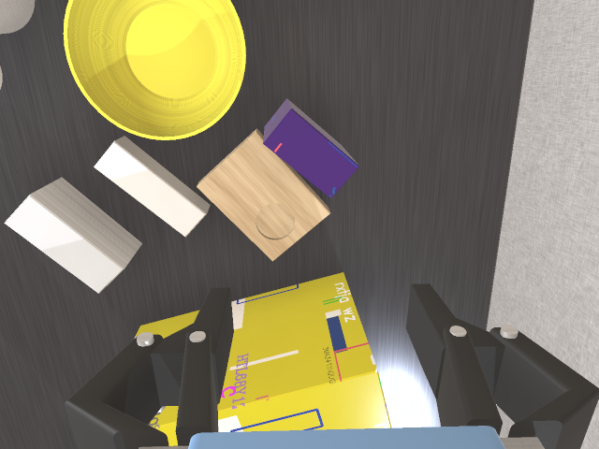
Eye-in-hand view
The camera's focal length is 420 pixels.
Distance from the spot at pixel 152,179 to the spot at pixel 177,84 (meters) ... 0.07
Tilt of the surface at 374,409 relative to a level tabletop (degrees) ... 0
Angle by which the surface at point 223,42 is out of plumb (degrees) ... 45
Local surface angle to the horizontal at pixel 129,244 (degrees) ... 90
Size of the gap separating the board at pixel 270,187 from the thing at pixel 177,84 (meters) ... 0.03
